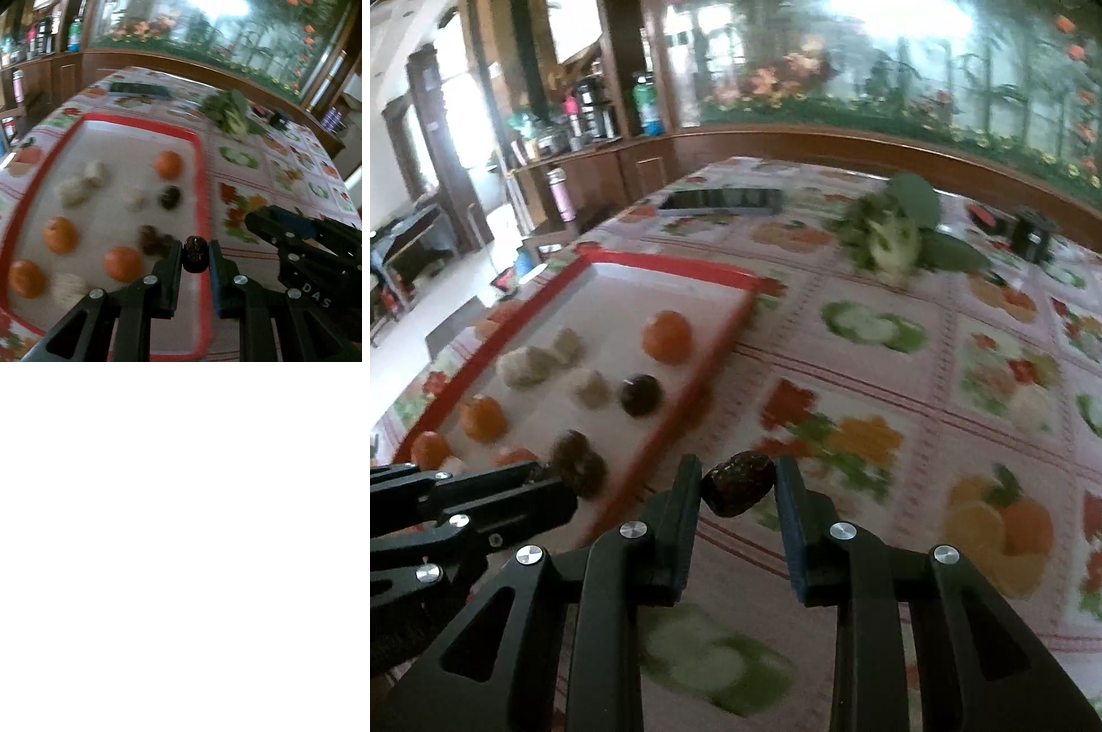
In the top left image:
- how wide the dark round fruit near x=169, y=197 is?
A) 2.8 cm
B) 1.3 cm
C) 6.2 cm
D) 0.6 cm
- A)
